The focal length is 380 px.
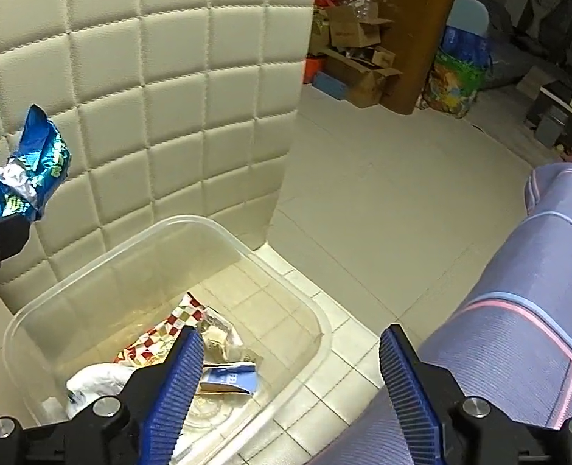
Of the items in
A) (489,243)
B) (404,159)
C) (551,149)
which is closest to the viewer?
(489,243)

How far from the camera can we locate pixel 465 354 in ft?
0.603

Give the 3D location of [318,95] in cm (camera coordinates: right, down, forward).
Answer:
(18.6, -79.2, 207.3)

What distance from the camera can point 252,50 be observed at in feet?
1.115

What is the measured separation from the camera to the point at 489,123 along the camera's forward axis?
240.8cm

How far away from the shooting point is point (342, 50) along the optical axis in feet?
6.463

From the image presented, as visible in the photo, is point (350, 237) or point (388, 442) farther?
point (350, 237)

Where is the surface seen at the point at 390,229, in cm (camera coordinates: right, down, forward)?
(40.1, -1.4, 140.1)

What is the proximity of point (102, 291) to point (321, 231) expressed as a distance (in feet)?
3.342

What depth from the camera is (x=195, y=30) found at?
11.40 inches

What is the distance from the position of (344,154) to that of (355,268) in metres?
0.665

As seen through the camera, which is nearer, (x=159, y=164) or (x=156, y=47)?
(x=156, y=47)

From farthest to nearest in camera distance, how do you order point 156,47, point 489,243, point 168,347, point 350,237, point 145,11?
1. point 489,243
2. point 350,237
3. point 168,347
4. point 156,47
5. point 145,11

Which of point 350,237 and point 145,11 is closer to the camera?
point 145,11

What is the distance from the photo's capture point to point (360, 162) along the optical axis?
1.673m

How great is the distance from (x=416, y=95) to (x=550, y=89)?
1506mm

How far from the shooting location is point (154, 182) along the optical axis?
0.360 meters

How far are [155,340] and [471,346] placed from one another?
0.379 metres

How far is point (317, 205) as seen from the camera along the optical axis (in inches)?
55.77

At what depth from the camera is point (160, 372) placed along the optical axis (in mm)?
91

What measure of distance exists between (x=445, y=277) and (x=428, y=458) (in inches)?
52.26

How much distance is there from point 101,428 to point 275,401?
0.772 feet

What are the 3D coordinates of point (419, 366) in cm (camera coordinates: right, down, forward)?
(3.6, 3.6, 9.2)
